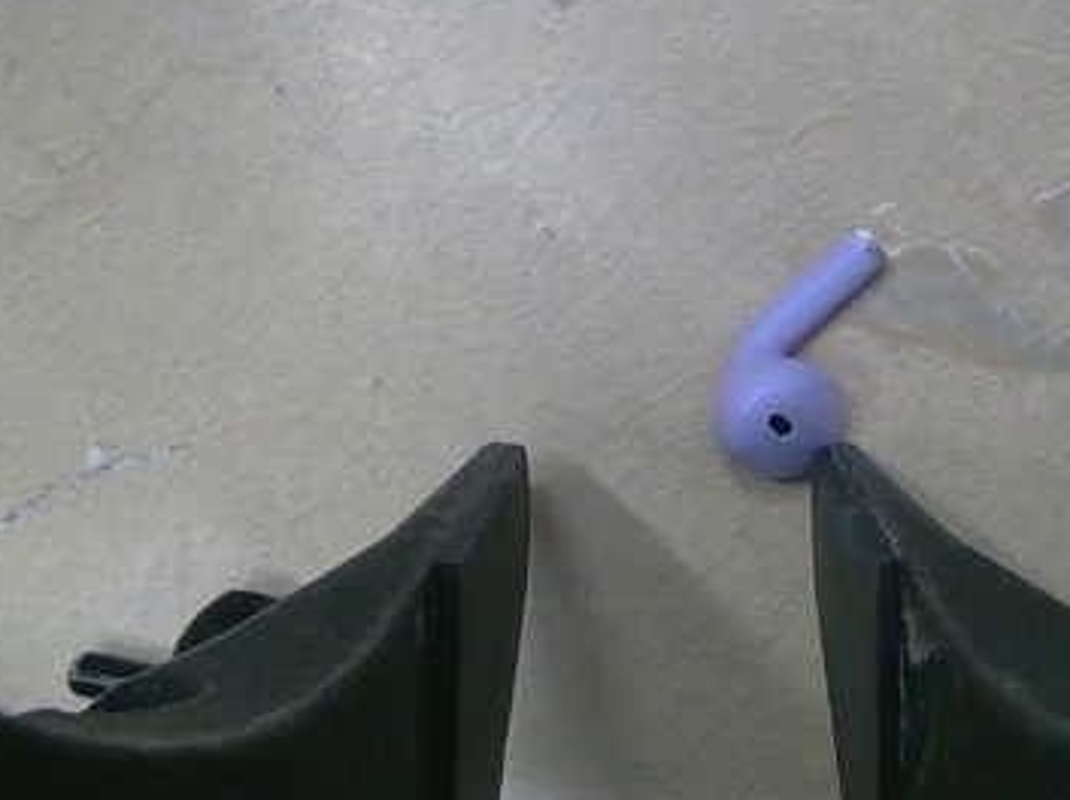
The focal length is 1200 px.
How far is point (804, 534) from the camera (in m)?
0.15
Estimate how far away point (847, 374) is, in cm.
15.4
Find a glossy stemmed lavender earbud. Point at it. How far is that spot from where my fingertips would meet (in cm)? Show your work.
Where the fingertips would meet: at (668, 467), depth ≈ 15.0 cm
Glossy stemmed lavender earbud: at (774, 413), depth ≈ 15.2 cm
Ahead = object depth - fingertip depth = 15.2 - 15.0 = 0.2 cm
Right of the fingertips ≈ 1.3 cm
Down from the fingertips ≈ -0.7 cm
Total distance = √(ahead² + right² + down²) = √(0.2² + 1.3² + (-0.7)²) = 1.5 cm
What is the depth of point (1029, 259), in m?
0.15
